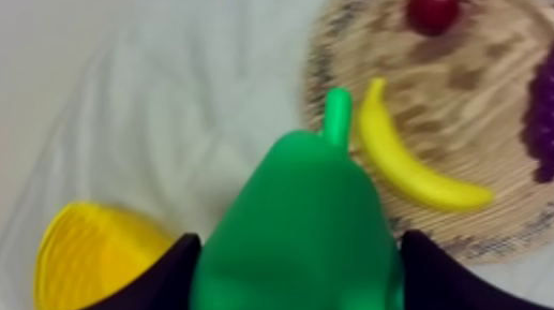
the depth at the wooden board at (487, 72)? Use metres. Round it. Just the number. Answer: 0.36
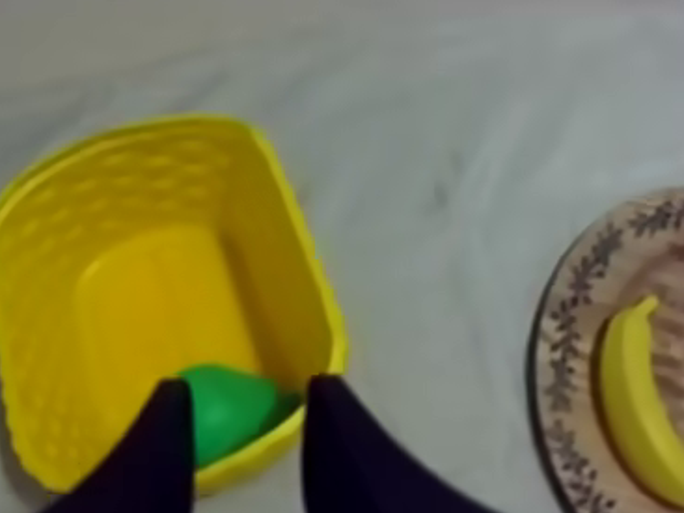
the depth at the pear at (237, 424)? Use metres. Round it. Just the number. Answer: 0.41
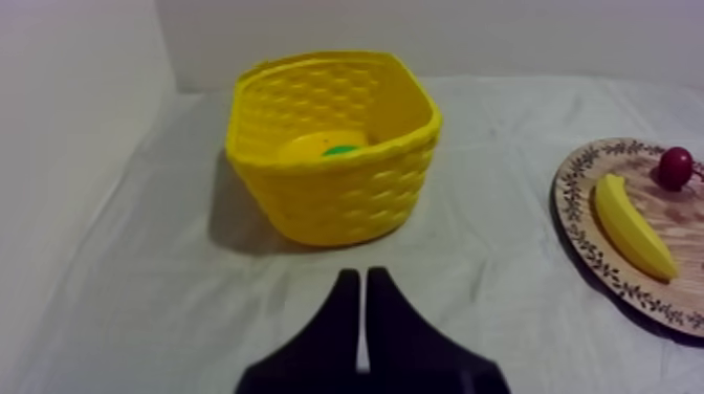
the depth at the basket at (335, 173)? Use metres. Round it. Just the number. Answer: 0.31
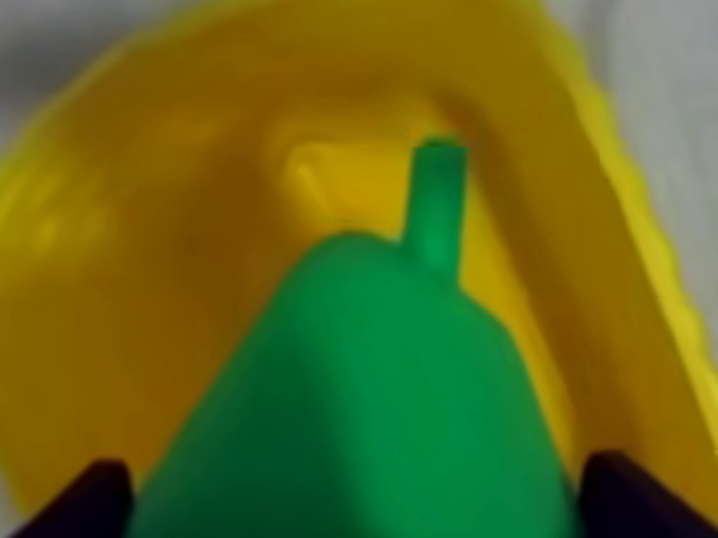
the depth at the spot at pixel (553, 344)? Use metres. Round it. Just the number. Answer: 0.32
